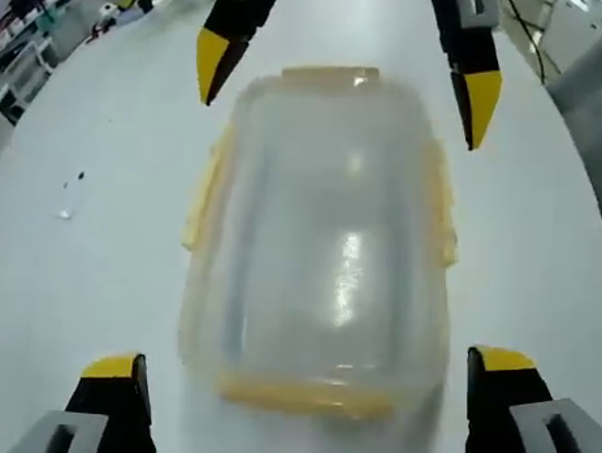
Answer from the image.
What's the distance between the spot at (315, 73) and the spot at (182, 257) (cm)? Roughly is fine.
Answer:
Approximately 22 cm.
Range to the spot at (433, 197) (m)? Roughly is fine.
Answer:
Approximately 0.19 m.
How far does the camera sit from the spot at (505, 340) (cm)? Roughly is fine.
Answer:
Approximately 14 cm.
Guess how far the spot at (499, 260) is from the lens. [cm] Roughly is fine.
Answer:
Approximately 16 cm.
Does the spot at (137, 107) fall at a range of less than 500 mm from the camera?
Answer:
Yes.
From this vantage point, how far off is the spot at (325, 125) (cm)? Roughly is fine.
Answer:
Approximately 23 cm.
